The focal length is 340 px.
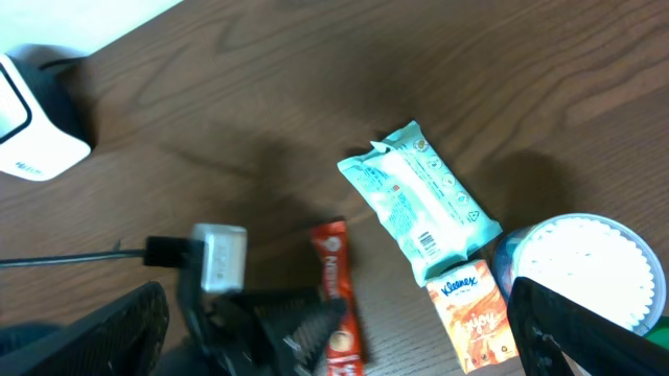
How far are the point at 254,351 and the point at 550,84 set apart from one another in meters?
0.334

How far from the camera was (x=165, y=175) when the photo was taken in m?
0.390

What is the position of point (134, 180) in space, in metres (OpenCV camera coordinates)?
(-0.234, -0.008, 0.400)

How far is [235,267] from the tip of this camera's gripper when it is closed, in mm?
141

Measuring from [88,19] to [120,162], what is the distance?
0.182 metres

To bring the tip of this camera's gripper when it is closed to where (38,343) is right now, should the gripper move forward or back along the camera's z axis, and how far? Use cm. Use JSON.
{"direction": "back", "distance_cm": 3.2}

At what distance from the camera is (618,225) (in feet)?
0.700

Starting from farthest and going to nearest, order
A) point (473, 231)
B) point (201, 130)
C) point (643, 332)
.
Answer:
point (201, 130) → point (473, 231) → point (643, 332)

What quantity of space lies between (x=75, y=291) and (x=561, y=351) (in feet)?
1.564

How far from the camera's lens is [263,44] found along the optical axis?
1.289 ft

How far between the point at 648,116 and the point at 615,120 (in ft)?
0.081

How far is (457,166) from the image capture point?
1.042ft

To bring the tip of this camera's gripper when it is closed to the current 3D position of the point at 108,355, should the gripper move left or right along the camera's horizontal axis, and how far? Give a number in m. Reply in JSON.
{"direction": "left", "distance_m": 0.048}

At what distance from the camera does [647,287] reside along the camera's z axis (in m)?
0.201

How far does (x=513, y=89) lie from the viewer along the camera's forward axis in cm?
31.8

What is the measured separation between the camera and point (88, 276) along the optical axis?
39.0cm

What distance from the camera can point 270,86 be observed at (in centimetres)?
38.1

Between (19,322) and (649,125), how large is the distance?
68.6cm

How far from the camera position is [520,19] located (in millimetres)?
329

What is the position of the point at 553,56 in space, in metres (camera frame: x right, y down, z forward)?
(0.209, -0.122, 0.315)

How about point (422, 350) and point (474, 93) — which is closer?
point (422, 350)

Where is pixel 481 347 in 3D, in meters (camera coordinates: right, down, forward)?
(0.115, 0.123, 0.258)

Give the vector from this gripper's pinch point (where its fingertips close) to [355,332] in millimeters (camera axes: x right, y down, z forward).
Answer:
(23, 98, 213)

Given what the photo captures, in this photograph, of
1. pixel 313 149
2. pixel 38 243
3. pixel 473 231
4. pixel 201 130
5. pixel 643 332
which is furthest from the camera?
pixel 38 243

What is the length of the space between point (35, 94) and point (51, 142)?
0.054 m

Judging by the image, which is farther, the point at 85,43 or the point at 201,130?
the point at 85,43

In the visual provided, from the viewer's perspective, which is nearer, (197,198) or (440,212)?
(440,212)
